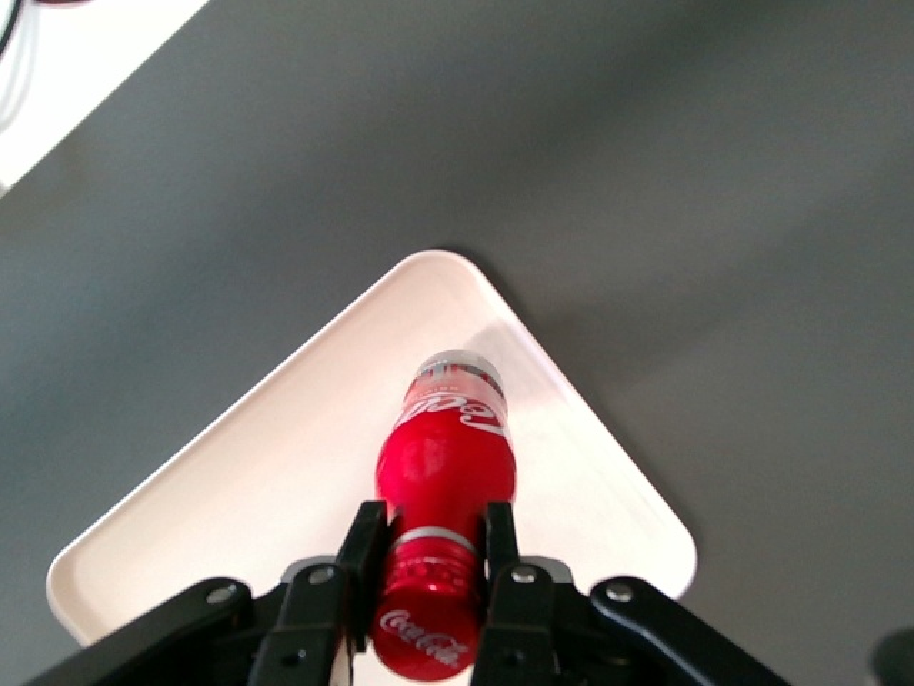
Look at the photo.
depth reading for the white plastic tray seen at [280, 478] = 35.1 cm
